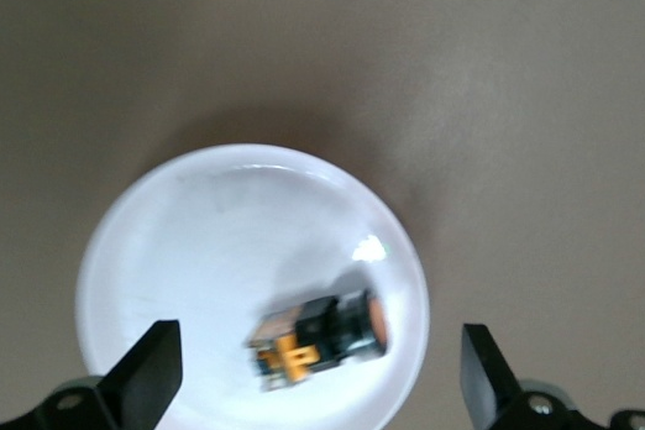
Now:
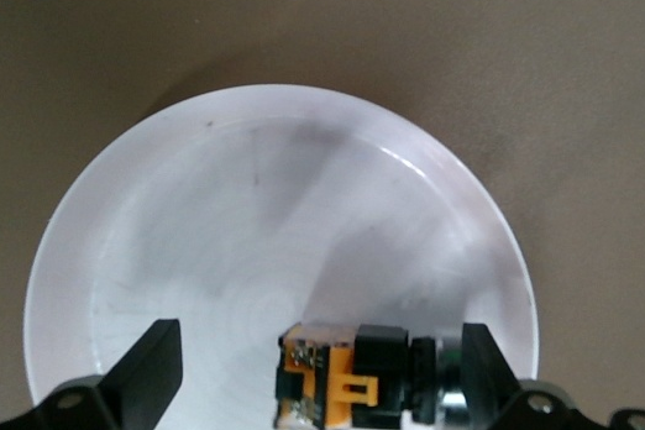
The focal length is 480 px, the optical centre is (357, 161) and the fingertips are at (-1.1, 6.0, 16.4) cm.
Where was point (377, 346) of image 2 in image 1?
[308, 323]
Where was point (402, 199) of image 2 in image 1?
[323, 211]
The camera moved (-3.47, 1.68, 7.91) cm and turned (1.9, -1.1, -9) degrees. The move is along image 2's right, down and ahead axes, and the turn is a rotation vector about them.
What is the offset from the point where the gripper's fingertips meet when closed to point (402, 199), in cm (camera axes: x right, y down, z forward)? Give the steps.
Match in image 1: (323, 211)
Lens distortion: small
With the camera's turn undone = (323, 211) rotated by (-1.9, 1.1, 9) degrees = (323, 222)
Disparity in x = 323 - 402 = -79 px
Pixels from centre = 323 - 357 = -34 px
Depth = (focal length × move right - pixels from centre × move ahead) / disparity = (480 × (-3.47) - (-34) × 7.91) / (-79) = (-1665.6 - (-268.94)) / (-79) = -1396.66 / (-79) = 17.7 cm
Right of the camera = (x - centre x) × depth / focal length = (402 - 357) × 17.7 / 480 = 1.7 cm
Down from the camera = (y - centre y) × depth / focal length = (199 - 161) × 17.7 / 480 = 1.4 cm
From the fingertips = (right, down, depth) - fingertips = (1.7, 1.4, 17.7) - (-1.1, 6.0, 16.4) = (2.8, -4.6, 1.3) cm
Is that point where the fingertips would close? no
